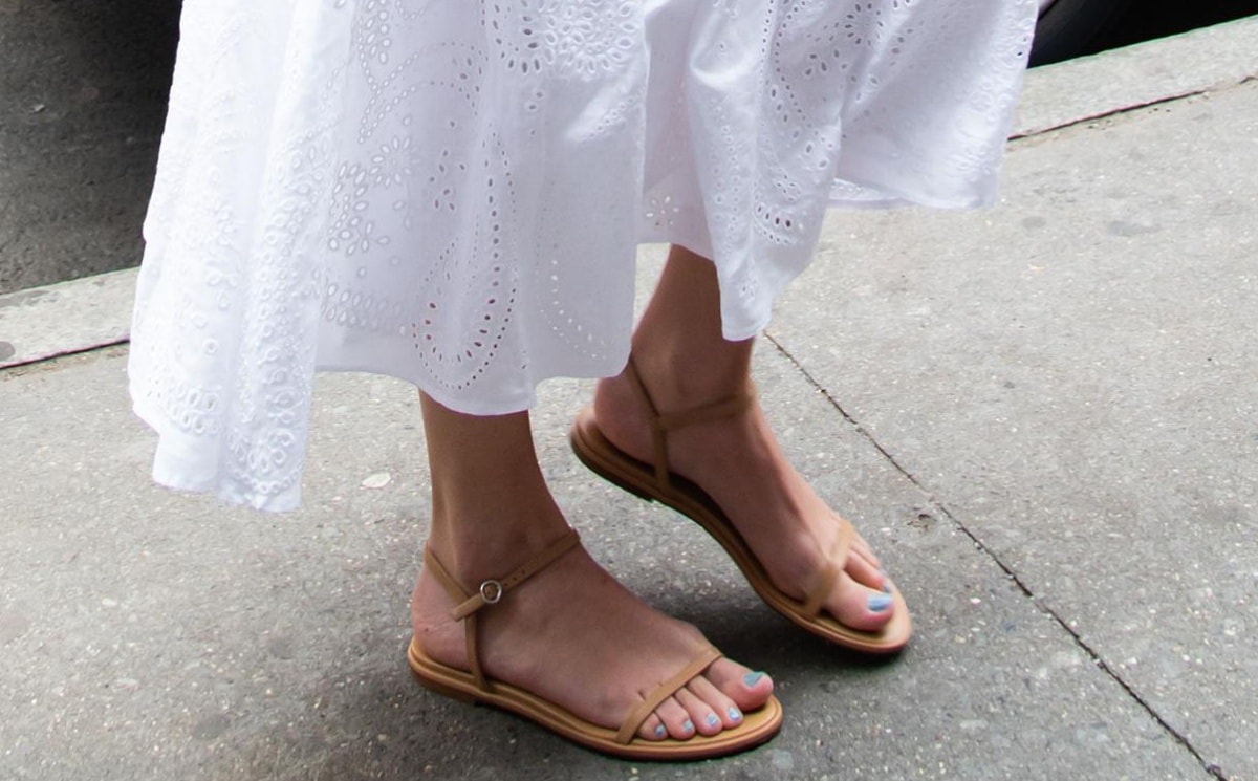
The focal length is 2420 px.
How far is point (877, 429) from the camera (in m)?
1.83
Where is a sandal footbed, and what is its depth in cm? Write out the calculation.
Position in the image: (585, 729)
Opposite edges: (411, 671), (772, 736)
Apparent size = √((772 - 411)² + (736 - 671)²) = 367 px
Physical size ≈ 22.7 cm
Distance = focal length × physical size / apparent size = 2420 × 22.7 / 367 = 149.7 cm
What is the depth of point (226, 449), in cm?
131.0
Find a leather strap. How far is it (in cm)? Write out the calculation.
Position in the image: (491, 593)
Opposite edges: (455, 621), (573, 528)
Apparent size = √((573 - 455)² + (621 - 528)²) = 150 px
Physical size ≈ 9.4 cm
Distance = focal length × physical size / apparent size = 2420 × 9.4 / 150 = 151.7 cm
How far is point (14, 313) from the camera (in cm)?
210.6
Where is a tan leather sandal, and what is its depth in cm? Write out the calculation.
Position in the image: (558, 713)
Opposite edges: (411, 641), (759, 743)
Apparent size = √((759 - 411)² + (743 - 641)²) = 363 px
Physical size ≈ 22.6 cm
Distance = focal length × physical size / apparent size = 2420 × 22.6 / 363 = 150.7 cm
